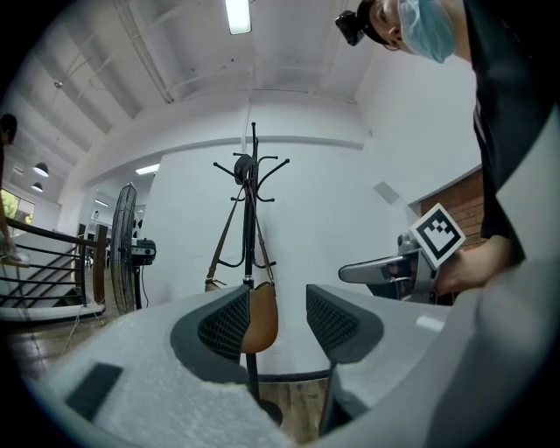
For this image, determine the depth of the spot at pixel [260, 111].
A: 130 cm
B: 184 cm
C: 369 cm
D: 261 cm
A
So which is further, the spot at pixel [183, 151] or the spot at pixel [336, 266]?
A: the spot at pixel [336, 266]
B: the spot at pixel [183, 151]
B
how far between the spot at pixel [183, 151] and the spot at pixel [336, 266]
A: 686 cm
B: 363 cm
C: 192 cm
C
